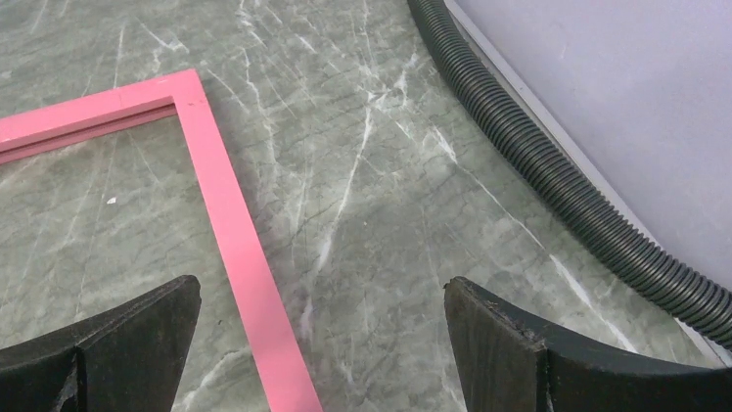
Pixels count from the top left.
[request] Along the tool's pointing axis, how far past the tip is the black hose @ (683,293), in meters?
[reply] 0.029 m
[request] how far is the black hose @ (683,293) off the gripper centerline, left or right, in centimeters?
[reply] 17.4 cm to the right
